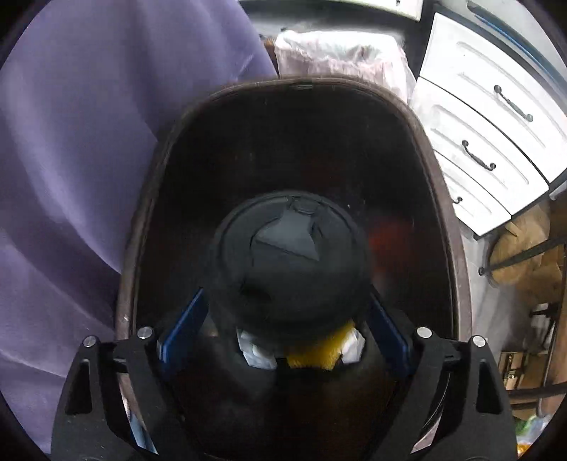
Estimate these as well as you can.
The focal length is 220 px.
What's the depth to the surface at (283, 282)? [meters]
0.092
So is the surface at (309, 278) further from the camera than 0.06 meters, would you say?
Yes
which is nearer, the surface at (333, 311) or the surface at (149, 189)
surface at (333, 311)
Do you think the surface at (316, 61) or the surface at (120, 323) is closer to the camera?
surface at (120, 323)
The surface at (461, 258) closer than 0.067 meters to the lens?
No
